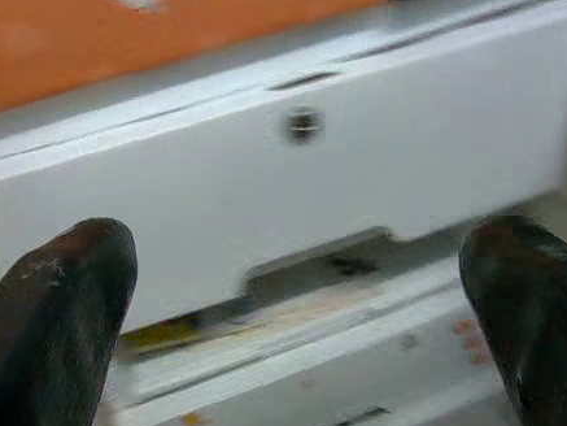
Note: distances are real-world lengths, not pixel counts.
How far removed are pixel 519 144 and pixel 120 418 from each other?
15.45 inches

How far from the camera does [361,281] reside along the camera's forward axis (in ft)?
1.540

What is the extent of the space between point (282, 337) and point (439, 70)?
0.257 meters

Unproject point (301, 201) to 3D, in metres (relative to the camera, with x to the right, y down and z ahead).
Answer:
(0.012, -0.007, 0.348)

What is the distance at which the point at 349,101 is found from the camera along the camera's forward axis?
31.5cm

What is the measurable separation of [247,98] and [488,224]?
0.221 m

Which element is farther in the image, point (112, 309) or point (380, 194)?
point (380, 194)

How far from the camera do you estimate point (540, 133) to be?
38.1cm

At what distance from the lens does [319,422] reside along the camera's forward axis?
531 mm

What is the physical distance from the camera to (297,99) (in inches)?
11.90

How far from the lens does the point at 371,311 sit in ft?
1.539

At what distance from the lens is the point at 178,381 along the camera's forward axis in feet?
1.496

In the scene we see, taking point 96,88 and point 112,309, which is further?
point 96,88

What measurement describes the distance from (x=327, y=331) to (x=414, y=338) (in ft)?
0.281

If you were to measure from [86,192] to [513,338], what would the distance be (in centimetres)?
26.2

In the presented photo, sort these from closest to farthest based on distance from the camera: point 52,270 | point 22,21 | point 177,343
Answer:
point 52,270
point 22,21
point 177,343

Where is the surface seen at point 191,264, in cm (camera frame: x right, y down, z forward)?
(-6.2, 3.4, 35.3)

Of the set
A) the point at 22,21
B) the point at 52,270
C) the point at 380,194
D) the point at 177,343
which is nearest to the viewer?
the point at 52,270

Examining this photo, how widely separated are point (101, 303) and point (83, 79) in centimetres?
22.4

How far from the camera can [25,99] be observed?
0.273m

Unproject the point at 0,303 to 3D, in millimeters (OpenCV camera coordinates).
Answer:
(-36, 11, 66)

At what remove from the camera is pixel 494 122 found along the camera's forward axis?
0.361 metres
